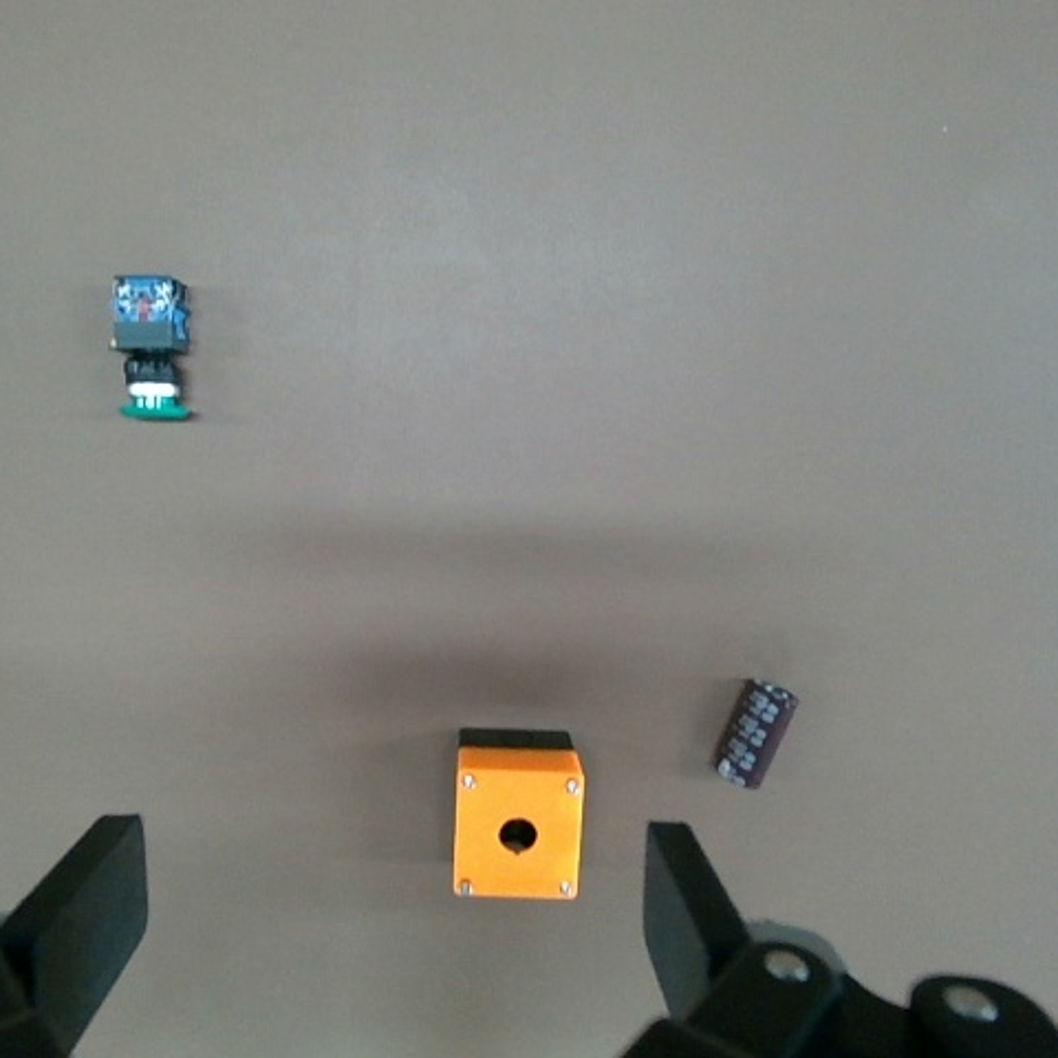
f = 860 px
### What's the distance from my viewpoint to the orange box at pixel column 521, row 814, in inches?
19 inches

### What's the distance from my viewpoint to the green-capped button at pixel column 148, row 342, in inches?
19 inches

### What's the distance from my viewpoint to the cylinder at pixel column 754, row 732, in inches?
20 inches

